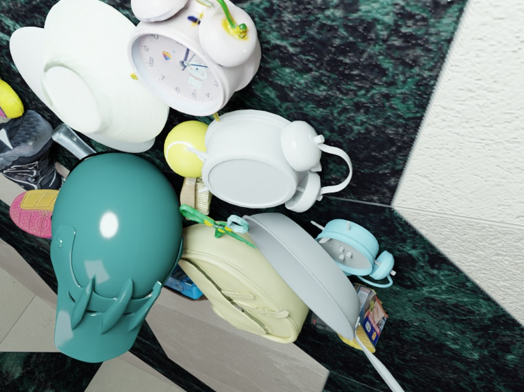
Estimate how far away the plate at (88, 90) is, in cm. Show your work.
Edge pixels: (12, 34), (151, 146)
Physical span parallel to the image plane ≈ 23.7 cm
Span in pixels = √((151 - 12)² + (146 - 34)²) = 179 px
Focal length ≈ 590 px
Distance = focal length × physical span / span in pixels = 590 × 23.7 / 179 = 78.1 cm
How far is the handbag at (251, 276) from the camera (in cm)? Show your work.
Edge pixels: (189, 226), (289, 343)
Physical span parallel to the image plane ≈ 23.6 cm
Span in pixels = √((289 - 189)² + (343 - 226)²) = 154 px
Distance = focal length × physical span / span in pixels = 590 × 23.6 / 154 = 90.4 cm
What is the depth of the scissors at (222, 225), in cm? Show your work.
Edge pixels: (180, 212), (254, 245)
Physical span parallel to the image plane ≈ 10.6 cm
Span in pixels = √((254 - 180)² + (245 - 212)²) = 81 px
Distance = focal length × physical span / span in pixels = 590 × 10.6 / 81 = 77.2 cm
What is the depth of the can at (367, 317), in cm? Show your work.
Edge pixels: (372, 289), (355, 348)
Physical span parallel to the image plane ≈ 8.7 cm
Span in pixels = √((372 - 355)² + (348 - 289)²) = 61 px
Distance = focal length × physical span / span in pixels = 590 × 8.7 / 61 = 84.1 cm
